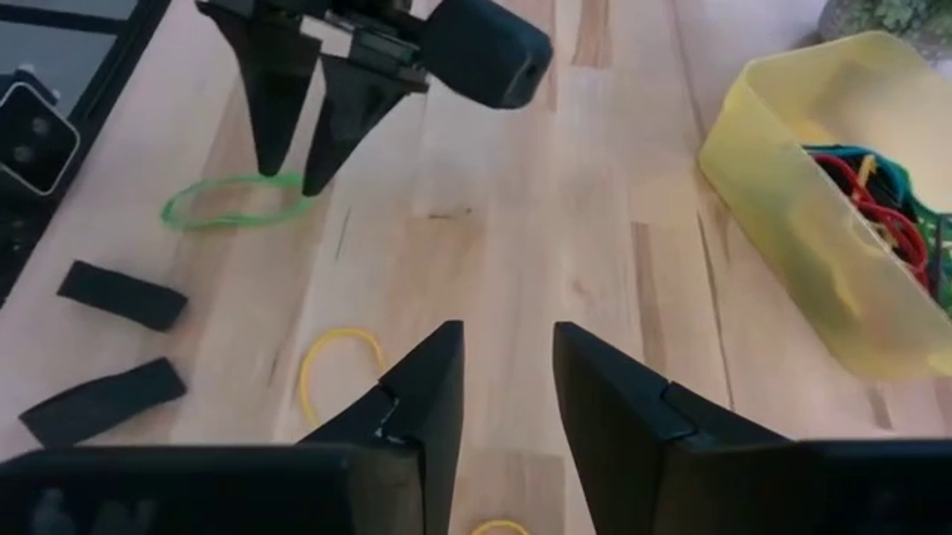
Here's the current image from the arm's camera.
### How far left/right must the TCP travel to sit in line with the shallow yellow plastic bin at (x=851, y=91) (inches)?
Should be 9.5 inches to the right.

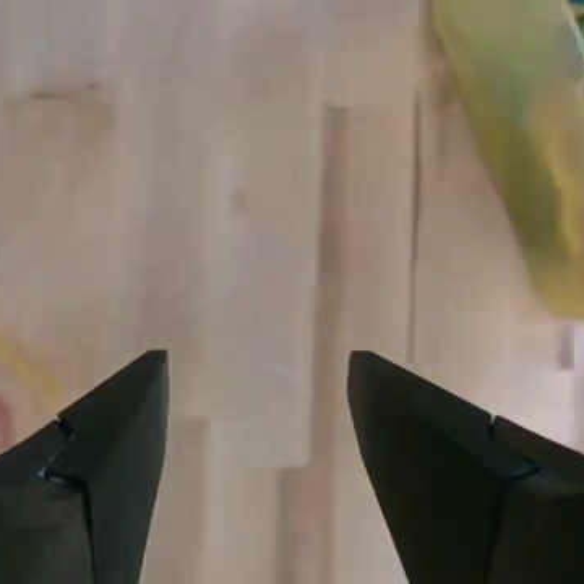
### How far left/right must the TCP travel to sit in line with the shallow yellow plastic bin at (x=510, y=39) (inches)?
Should be 4.0 inches to the right.

